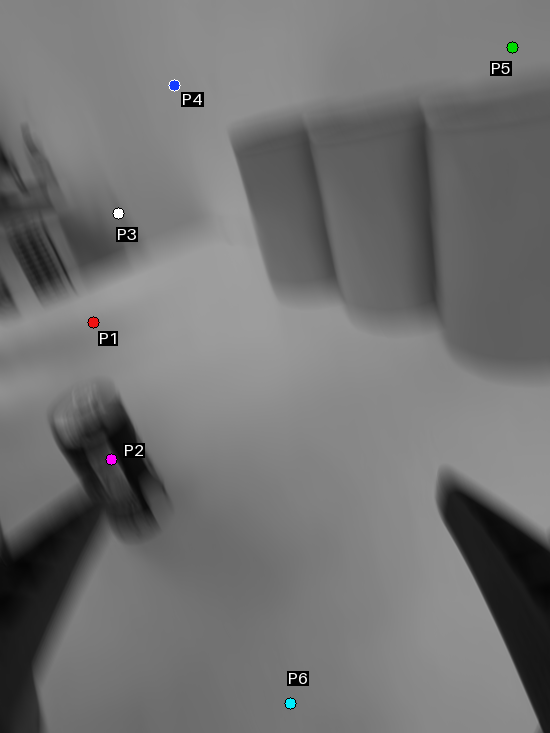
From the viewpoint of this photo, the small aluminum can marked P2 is 31.9 cm away.
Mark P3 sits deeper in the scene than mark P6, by 152.4 cm.
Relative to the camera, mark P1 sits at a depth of 77.8 cm.
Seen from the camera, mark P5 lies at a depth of 44.1 cm.
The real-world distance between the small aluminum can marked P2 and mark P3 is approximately 165.8 cm.
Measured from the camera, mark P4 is 97.7 cm away.
